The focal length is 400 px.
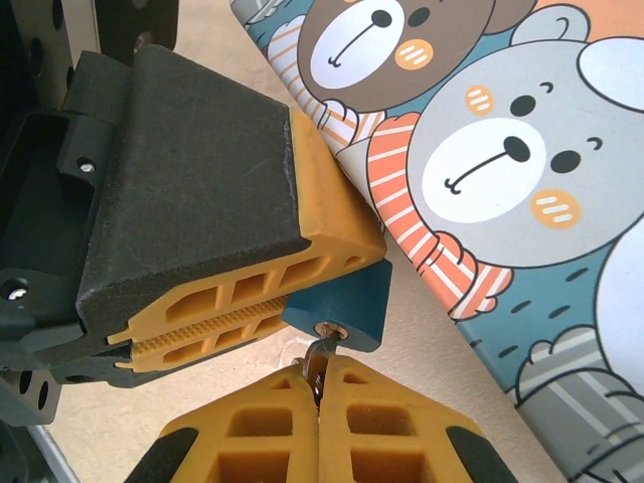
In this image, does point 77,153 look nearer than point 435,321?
Yes

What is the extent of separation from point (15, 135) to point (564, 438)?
0.10 metres

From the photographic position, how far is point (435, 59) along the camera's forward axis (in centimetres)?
8.1

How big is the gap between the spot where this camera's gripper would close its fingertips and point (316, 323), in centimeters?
1.4

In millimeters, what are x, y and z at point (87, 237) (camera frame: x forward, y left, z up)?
(64, 38, 0)

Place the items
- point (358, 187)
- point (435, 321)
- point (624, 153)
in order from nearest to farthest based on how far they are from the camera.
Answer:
point (624, 153) < point (358, 187) < point (435, 321)

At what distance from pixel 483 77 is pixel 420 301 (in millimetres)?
92

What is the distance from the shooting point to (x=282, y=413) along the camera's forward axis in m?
0.07

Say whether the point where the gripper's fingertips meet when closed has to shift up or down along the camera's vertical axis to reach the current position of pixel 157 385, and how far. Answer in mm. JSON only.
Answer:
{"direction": "down", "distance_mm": 45}

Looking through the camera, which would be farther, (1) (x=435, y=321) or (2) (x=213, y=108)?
(1) (x=435, y=321)

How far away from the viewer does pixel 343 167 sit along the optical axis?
0.09 meters

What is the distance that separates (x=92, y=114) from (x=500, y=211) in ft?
0.25

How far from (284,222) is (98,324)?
33mm

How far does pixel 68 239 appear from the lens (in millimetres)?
64

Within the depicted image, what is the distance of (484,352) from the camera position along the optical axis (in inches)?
2.58

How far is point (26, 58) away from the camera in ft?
0.21

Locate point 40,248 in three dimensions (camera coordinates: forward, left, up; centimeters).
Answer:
(6.1, 4.4, -0.1)

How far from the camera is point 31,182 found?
6.6 centimetres

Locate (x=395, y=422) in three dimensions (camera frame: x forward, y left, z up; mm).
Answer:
(73, -14, -34)

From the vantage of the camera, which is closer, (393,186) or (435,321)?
(393,186)

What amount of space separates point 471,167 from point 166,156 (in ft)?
0.18

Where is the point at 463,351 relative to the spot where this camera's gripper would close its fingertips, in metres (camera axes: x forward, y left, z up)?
(0.045, -0.050, -0.006)

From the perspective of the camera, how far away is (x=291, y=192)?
0.07 meters

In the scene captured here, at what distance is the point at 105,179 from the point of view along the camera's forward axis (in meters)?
0.07

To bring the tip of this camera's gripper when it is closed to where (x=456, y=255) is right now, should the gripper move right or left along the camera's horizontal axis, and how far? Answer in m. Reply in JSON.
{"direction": "right", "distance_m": 0.024}

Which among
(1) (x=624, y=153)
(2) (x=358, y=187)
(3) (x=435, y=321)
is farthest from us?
(3) (x=435, y=321)

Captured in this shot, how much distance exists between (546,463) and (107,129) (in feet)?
0.48
